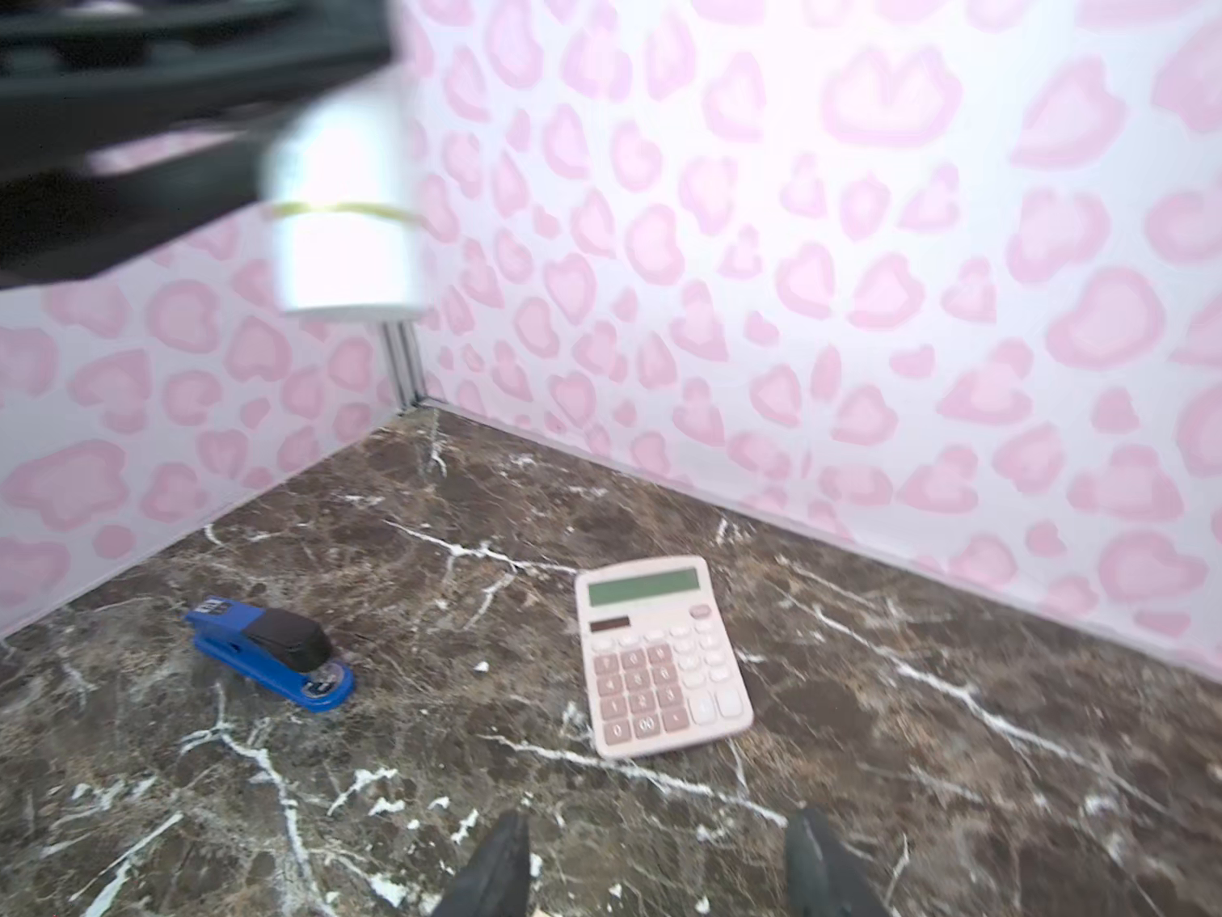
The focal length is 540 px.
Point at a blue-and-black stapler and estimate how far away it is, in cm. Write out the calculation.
Pixel: (271, 656)
Edge pixels: (198, 606), (354, 688)
Size in pixels = √((354 − 198)² + (688 − 606)²) = 176 px
Actual size ≈ 14.4 cm
Depth = focal length × actual size / size in pixels = 540 × 14.4 / 176 = 44.2 cm
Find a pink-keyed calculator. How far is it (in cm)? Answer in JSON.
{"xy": [661, 656], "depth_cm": 43.2}
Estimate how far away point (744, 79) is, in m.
0.458
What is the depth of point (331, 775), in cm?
37.5
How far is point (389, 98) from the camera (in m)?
0.095
